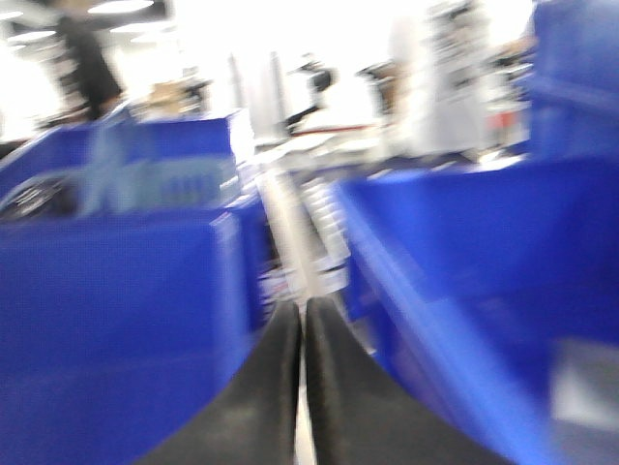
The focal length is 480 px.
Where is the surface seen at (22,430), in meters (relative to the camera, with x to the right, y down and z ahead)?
(-0.247, 0.197, 0.433)

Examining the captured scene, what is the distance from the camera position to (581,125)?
0.822 metres

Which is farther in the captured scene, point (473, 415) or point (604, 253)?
point (604, 253)

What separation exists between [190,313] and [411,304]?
0.261 metres

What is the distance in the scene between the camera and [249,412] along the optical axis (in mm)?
72

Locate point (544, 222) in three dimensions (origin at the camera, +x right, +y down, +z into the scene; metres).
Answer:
(0.295, 0.012, 0.574)

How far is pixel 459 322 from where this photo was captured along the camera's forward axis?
549 millimetres

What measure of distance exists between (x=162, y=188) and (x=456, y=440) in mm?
667

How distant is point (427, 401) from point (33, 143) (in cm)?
74.3

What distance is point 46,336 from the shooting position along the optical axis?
18.63 inches

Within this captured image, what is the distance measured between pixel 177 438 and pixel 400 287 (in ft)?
0.917

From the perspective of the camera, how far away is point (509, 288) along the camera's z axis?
596 millimetres

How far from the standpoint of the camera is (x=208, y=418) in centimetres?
7.1

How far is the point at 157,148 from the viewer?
904 millimetres

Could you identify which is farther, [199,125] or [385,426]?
[199,125]

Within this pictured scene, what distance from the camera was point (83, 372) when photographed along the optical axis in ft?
1.617

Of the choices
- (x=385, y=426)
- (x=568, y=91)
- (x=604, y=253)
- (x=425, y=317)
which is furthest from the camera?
(x=568, y=91)

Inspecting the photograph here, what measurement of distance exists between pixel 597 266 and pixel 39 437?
2.052 feet

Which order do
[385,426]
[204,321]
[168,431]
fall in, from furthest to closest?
[204,321], [168,431], [385,426]

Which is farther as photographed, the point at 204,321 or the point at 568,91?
the point at 568,91

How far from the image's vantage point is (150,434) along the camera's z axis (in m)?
0.421

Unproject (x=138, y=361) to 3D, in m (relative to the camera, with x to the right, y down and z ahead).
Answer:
(-0.164, 0.156, 0.500)

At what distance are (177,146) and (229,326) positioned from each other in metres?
0.625
